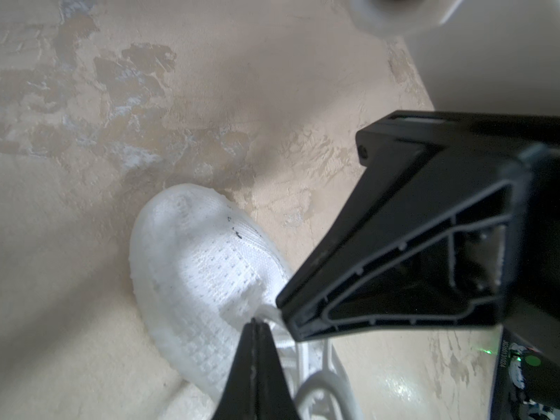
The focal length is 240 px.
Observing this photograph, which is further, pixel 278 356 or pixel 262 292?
pixel 262 292

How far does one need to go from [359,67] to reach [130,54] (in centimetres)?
28.7

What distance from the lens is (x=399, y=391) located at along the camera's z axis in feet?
0.83

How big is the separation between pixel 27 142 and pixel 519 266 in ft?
0.75

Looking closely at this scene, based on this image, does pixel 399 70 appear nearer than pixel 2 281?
No

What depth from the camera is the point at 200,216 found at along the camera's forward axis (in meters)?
0.14

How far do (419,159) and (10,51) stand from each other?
8.60 inches

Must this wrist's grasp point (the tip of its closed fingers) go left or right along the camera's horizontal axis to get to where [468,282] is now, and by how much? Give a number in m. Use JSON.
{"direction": "right", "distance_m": 0.078}

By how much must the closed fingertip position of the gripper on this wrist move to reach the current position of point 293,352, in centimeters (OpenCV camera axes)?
(1.6, 1.7, 2.3)

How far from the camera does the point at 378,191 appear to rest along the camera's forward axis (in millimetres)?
90

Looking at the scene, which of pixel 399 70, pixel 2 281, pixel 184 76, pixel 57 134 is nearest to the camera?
pixel 2 281

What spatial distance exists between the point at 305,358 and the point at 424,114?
0.12 metres

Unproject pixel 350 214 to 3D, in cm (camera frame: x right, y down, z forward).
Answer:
(2.6, 0.1, 9.2)

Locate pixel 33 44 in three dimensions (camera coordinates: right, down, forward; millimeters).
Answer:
(-149, -93, 124)

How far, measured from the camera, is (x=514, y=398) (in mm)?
358

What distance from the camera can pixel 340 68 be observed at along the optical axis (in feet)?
0.99

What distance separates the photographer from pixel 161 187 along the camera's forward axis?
15.4cm

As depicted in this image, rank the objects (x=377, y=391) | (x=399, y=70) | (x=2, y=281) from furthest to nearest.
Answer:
(x=399, y=70) > (x=377, y=391) > (x=2, y=281)

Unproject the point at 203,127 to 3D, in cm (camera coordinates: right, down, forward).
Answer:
(-6.1, -6.1, 17.9)

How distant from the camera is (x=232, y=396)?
0.06 m

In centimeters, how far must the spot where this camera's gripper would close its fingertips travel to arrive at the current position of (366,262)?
5.2

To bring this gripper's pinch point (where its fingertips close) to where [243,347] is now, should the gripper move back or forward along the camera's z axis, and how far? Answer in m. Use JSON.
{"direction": "back", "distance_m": 0.017}

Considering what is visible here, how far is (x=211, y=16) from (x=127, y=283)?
0.22 m

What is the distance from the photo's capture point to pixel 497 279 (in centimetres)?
8.6

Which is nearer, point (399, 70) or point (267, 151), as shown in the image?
point (267, 151)

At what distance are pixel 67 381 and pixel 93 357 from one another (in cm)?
1.3

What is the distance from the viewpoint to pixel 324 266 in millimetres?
86
